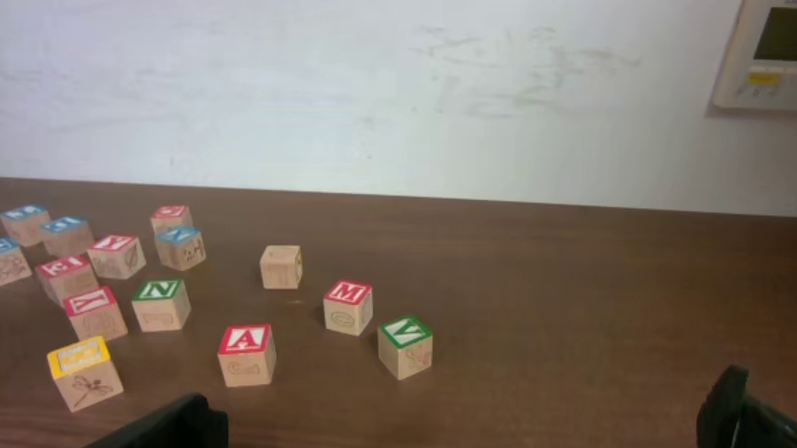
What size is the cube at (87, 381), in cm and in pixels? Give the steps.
True size ≈ 4.1 cm
Opposite edges: (72, 345), (96, 403)
Size in pixels = √((96 - 72)² + (403 - 345)²) = 63 px
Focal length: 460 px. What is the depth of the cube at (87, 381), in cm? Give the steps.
Distance = focal length × true size / size in pixels = 460 × 4.1 / 63 = 29.9 cm
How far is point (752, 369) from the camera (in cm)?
36.1
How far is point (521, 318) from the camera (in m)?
0.405
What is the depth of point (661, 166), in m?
0.599
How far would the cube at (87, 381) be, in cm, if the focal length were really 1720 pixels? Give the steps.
Distance = focal length × true size / size in pixels = 1720 × 4.1 / 63 = 111.9 cm
